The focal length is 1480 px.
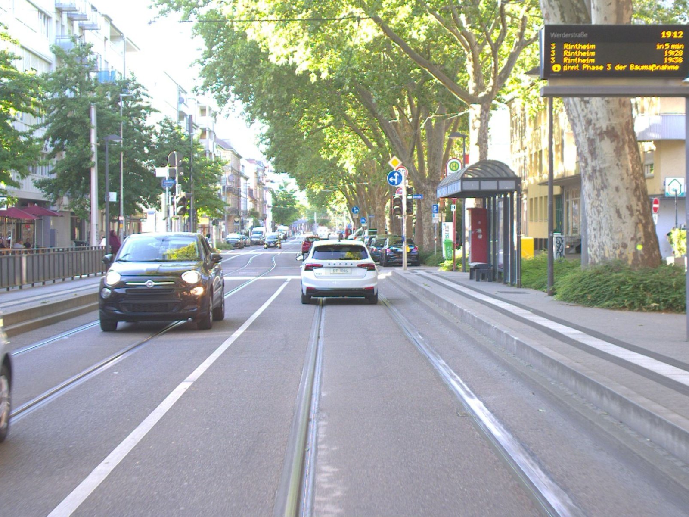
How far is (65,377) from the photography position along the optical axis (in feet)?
52.8

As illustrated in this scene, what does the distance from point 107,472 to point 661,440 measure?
363 cm

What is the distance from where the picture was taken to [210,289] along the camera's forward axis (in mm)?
23711

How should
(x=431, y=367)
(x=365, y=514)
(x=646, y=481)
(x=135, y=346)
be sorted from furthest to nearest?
1. (x=135, y=346)
2. (x=431, y=367)
3. (x=646, y=481)
4. (x=365, y=514)

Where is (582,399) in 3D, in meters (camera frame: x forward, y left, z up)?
(12.35, -2.00, -1.17)

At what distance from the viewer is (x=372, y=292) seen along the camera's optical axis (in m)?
32.1

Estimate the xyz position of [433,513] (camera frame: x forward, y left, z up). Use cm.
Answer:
(820, -50, -141)

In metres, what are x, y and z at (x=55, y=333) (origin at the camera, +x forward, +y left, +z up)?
(22.83, 4.47, -1.15)

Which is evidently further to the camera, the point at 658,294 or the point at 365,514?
the point at 658,294

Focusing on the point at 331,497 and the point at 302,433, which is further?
the point at 302,433

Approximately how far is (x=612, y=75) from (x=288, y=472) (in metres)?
8.19

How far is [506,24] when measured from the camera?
172 feet

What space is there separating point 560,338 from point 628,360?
2.80 metres

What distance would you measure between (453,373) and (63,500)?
867 centimetres

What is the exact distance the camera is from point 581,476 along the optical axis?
30.4 feet

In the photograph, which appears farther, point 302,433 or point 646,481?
point 302,433

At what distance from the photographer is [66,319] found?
2548cm

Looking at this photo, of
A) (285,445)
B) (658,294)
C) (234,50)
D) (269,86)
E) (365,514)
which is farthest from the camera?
(269,86)

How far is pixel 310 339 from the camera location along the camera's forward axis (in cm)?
2135

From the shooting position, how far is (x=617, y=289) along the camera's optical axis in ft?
80.6

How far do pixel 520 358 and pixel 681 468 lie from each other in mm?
7665

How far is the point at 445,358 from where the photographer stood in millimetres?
18396

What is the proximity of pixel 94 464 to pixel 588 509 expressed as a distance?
3.41m
